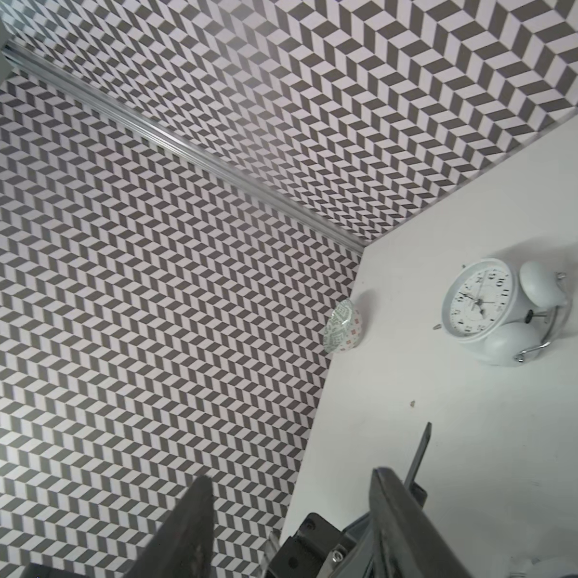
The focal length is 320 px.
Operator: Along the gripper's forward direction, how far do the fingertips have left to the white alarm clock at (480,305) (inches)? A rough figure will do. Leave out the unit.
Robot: 10
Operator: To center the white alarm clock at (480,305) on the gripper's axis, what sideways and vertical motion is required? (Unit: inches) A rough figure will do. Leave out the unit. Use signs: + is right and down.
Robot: +9, +3
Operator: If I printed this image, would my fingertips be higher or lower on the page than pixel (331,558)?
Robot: higher
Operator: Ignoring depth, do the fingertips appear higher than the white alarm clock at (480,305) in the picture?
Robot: no
